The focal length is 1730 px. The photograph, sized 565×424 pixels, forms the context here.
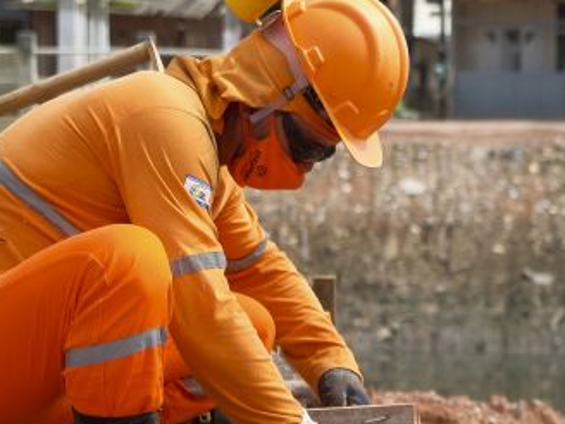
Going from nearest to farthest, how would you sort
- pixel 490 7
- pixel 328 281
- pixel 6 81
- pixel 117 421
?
pixel 117 421
pixel 328 281
pixel 6 81
pixel 490 7

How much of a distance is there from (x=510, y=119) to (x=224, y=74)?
114 feet

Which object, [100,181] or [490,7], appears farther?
[490,7]

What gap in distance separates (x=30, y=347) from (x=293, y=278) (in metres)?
1.11

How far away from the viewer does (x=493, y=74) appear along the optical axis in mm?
39944

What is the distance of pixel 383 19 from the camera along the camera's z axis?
493 cm

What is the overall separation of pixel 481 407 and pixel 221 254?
19.1 feet

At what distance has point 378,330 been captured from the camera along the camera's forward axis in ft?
71.2

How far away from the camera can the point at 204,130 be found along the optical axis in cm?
457

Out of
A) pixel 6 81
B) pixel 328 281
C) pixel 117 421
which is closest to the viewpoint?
pixel 117 421

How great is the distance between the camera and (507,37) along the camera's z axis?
40499mm

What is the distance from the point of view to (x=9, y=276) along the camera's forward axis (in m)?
4.44

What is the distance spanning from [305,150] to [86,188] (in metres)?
0.64

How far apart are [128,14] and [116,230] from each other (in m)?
35.1

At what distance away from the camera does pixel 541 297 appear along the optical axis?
72.9ft

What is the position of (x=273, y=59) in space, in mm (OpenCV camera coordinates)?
(-25, -415, 4745)

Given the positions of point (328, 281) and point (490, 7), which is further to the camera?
point (490, 7)

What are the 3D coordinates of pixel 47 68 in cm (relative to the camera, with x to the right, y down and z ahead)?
(-354, -216, 2656)

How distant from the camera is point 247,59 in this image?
15.5 feet

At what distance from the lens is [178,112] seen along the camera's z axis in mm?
4519

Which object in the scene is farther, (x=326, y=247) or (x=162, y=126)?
(x=326, y=247)

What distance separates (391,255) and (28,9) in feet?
65.7

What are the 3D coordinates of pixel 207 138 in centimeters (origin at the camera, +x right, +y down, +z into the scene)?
(-20, -19, 458)
